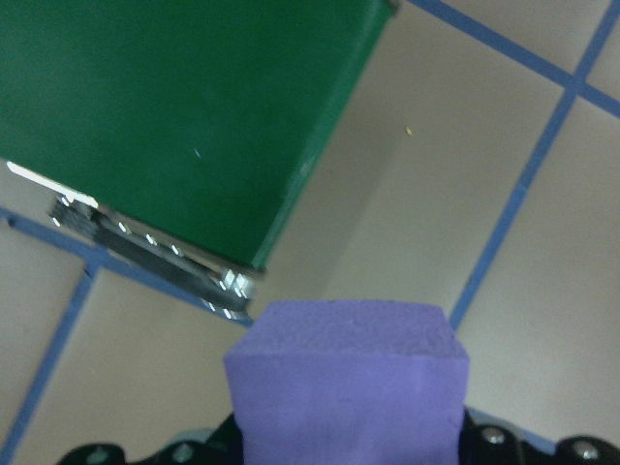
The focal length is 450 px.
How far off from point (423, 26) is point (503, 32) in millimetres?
58

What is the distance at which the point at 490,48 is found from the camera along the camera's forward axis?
11.81 inches

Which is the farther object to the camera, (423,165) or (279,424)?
(423,165)

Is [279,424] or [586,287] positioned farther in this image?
[586,287]

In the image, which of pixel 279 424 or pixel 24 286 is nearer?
pixel 279 424

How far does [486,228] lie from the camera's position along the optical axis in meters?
0.313

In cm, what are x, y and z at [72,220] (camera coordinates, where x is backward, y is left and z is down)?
(-28.3, 15.3, -0.7)

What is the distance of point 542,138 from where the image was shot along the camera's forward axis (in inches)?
12.29

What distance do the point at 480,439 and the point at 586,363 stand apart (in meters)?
0.284

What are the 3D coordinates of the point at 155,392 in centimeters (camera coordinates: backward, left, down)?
(-30.5, 10.8, 11.0)

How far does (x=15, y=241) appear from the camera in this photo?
285mm

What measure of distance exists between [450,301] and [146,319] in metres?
0.210

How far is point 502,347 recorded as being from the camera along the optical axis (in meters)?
0.324

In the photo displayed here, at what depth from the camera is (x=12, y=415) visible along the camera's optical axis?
0.302m

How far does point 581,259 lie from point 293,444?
0.287 metres

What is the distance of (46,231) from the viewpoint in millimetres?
288

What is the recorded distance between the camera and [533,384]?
0.330m

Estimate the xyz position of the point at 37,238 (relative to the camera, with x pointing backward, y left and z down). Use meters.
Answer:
(-0.287, 0.178, 0.005)

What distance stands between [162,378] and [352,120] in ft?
0.708

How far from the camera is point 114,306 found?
294 millimetres

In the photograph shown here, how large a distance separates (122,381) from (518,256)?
0.286 meters
